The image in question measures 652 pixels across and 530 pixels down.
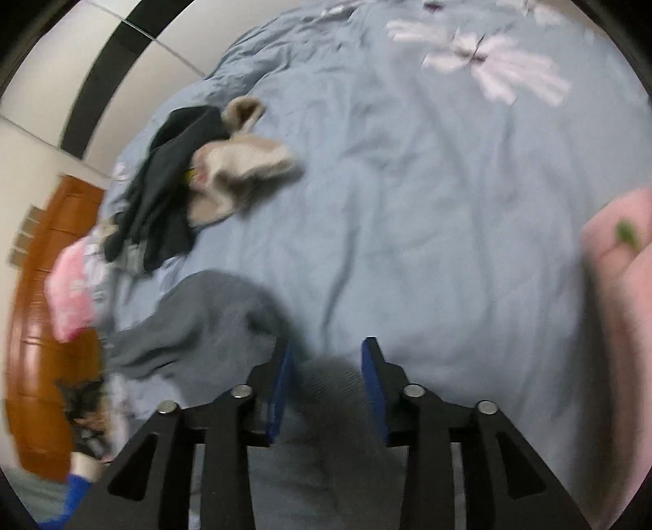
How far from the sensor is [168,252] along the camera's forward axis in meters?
0.349

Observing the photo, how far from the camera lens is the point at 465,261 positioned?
13.7cm

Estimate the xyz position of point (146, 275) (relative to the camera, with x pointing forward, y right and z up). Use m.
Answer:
(0.442, -0.387, 0.008)

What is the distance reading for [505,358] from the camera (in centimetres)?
11.7

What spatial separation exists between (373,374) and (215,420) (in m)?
0.064

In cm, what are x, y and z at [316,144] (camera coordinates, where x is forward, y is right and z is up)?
(25.2, -0.9, 15.1)

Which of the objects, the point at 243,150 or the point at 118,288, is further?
the point at 118,288

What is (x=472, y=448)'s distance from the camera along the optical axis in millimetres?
56

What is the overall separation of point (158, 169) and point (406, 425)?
0.432 metres

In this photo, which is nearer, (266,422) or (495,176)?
(266,422)

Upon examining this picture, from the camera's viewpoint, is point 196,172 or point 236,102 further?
point 236,102

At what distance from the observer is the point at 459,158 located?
14.8cm

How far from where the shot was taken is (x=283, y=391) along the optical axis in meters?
0.091

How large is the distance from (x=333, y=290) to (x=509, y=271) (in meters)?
0.122

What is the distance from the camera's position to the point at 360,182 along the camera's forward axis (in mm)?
183

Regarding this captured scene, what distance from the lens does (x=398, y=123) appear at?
16.2cm

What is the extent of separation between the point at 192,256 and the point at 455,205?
1.160 ft

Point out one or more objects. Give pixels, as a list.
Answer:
- wooden cabinet [45,310]
- grey garment [204,322]
